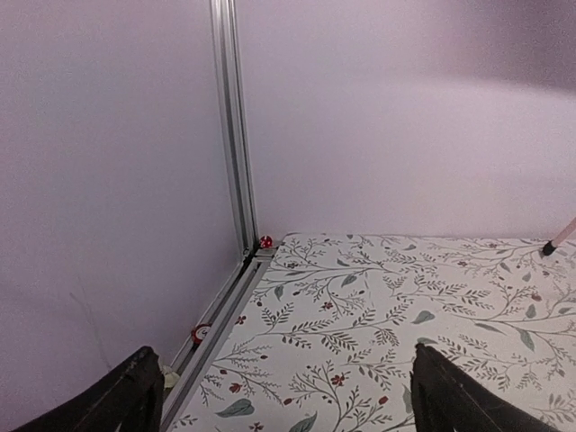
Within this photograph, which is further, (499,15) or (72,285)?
(499,15)

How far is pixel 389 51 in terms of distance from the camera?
40.2 cm

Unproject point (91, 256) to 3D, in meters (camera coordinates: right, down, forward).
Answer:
(-0.168, 0.038, 0.227)

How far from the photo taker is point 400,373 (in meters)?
0.251

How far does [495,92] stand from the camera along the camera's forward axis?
0.380 metres

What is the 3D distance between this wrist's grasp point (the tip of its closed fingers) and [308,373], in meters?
0.204

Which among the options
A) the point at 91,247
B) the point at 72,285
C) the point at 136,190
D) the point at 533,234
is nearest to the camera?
the point at 72,285

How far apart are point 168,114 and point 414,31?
0.370 meters

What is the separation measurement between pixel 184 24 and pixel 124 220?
10.47 inches

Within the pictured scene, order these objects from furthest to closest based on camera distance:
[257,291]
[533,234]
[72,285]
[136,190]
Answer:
[533,234], [257,291], [136,190], [72,285]

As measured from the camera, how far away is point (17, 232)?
0.156 metres

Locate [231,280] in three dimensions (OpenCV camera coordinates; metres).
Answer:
(-0.089, 0.113, 0.495)

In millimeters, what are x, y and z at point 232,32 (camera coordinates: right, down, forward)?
(-85, -289, 432)

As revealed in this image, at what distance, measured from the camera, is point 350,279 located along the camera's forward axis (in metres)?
0.407

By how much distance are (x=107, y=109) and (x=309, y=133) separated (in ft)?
1.043

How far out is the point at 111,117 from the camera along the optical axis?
9.56 inches

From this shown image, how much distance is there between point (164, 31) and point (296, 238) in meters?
0.386

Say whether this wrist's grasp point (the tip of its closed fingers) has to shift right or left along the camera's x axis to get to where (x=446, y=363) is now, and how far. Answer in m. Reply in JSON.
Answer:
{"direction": "right", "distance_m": 0.048}

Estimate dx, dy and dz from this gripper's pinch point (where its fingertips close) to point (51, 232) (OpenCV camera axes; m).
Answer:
(-0.178, -0.036, 0.093)

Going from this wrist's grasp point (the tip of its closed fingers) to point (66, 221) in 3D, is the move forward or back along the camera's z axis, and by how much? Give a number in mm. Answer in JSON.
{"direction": "forward", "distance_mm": 107}

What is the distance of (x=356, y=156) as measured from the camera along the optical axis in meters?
0.477

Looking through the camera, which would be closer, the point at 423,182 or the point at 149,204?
the point at 149,204

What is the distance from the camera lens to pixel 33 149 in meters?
0.166

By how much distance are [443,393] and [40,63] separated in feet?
0.958

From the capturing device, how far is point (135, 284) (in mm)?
284

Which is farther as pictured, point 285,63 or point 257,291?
point 285,63

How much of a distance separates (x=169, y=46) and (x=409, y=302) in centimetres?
43.0
